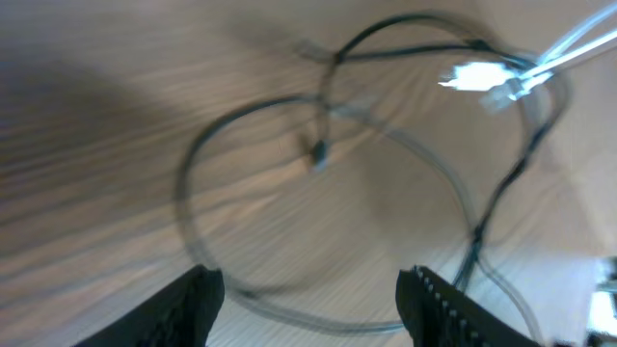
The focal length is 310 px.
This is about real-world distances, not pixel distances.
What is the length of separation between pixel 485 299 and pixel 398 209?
176 mm

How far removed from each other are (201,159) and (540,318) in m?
0.518

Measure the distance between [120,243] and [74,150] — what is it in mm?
65

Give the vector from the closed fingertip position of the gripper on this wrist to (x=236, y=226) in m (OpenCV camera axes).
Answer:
(-0.056, 0.007, 0.145)

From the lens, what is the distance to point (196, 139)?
9.50 inches

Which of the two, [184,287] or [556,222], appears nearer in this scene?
[184,287]

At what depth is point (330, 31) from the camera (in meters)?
0.366

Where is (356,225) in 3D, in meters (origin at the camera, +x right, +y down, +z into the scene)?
(0.044, 0.050, 0.307)

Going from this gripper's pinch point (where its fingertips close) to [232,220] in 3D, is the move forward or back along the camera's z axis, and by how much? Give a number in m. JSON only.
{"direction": "forward", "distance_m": 0.144}

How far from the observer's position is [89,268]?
0.602ft

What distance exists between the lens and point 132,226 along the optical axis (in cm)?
20.2

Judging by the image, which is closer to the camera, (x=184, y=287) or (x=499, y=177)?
(x=184, y=287)

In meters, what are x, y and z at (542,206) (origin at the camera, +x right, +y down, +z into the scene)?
(0.415, 0.059, 0.557)

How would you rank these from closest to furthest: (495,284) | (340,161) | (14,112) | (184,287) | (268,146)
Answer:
(184,287), (14,112), (268,146), (340,161), (495,284)

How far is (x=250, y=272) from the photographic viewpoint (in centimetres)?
23.6

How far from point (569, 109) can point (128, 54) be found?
0.760 metres

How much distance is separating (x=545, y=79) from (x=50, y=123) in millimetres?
788

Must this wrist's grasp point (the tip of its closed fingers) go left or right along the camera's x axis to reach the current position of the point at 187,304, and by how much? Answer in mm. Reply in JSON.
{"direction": "left", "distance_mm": 31}

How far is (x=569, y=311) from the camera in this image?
0.506 m

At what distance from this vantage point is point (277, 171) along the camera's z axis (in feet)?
0.897

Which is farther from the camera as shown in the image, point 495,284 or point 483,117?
point 483,117

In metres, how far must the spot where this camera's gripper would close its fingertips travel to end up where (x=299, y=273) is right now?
0.171

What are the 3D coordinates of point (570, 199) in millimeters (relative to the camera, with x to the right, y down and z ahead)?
(539, 52, 645)

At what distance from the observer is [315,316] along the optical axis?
25.7cm

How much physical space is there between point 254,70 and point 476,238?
1.149ft

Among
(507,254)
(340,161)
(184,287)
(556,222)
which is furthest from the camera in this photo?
(556,222)

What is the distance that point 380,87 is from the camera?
1.274 feet
